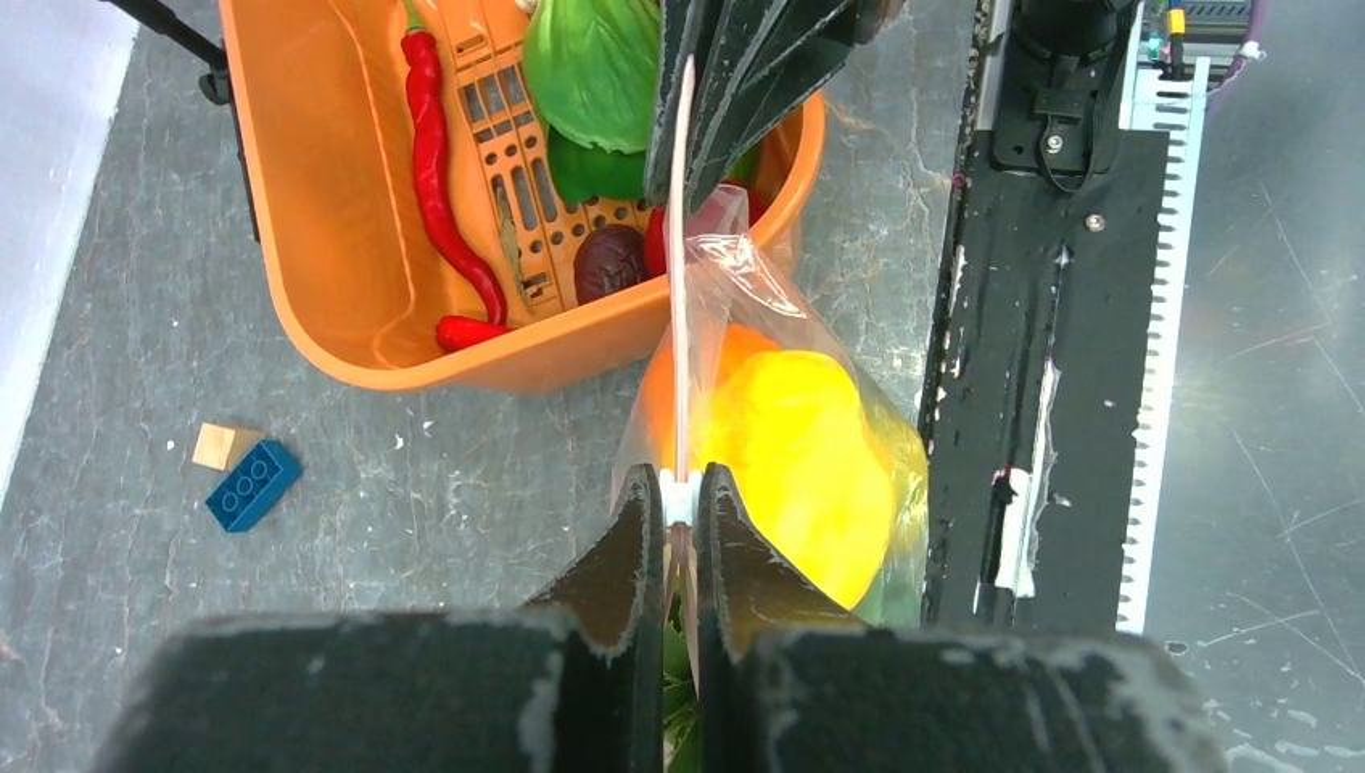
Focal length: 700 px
Input: What is the maximum extent of the blue brick in cm?
Output: 7.2
Input: narrower than 2.2 cm, the blue brick?
Output: No.
Input: Checking: how far is the blue brick from my camera right now in cm?
Output: 49.6
